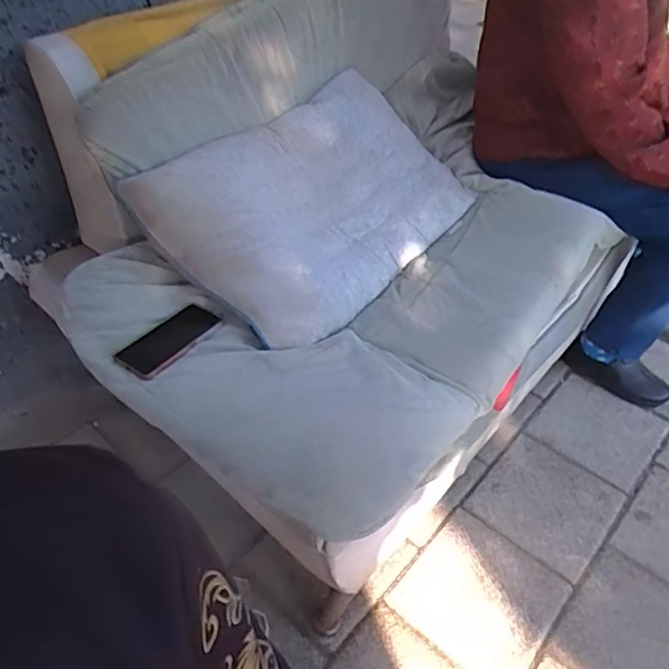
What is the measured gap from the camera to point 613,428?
51.08 inches

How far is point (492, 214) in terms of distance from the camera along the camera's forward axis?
46.82 inches

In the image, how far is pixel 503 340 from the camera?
94.3 cm

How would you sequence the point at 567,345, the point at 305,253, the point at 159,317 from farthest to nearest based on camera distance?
the point at 567,345
the point at 305,253
the point at 159,317

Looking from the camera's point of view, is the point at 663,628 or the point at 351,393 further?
the point at 663,628

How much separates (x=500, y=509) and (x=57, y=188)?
3.543 feet

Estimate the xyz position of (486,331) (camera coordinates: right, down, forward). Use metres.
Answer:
(0.256, -0.006, 0.954)

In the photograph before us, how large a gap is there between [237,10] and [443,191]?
21.69 inches

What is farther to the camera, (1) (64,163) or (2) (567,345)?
(2) (567,345)

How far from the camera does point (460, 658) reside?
945 mm

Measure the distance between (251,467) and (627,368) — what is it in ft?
3.304

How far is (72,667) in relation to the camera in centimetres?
18.8

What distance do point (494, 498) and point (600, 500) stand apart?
21.7cm

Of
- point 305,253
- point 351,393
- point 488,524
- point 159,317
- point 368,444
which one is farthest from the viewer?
point 488,524

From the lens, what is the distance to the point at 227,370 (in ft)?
2.717

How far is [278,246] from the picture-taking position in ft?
3.134

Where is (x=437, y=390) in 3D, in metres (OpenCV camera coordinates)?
(0.156, 0.085, 0.856)

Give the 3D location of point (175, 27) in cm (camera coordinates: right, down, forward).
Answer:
(-31.2, -60.1, 111.0)

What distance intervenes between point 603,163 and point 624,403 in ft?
1.875

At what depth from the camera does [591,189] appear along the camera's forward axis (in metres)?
1.172

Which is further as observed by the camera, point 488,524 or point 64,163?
point 488,524

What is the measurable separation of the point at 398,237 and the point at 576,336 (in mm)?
503

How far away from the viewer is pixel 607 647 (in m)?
0.954
